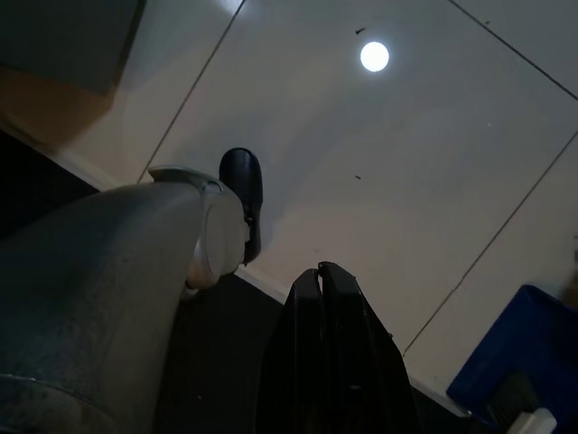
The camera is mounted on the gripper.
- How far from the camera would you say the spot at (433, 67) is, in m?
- about 0.593 metres
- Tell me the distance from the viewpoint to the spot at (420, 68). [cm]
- about 59.4 centimetres
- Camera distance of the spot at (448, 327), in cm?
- about 65.7 centimetres
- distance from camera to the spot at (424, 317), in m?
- about 0.661 metres
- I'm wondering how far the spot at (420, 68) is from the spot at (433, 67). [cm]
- about 2.2 centimetres
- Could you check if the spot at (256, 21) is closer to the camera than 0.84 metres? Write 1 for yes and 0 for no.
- 1
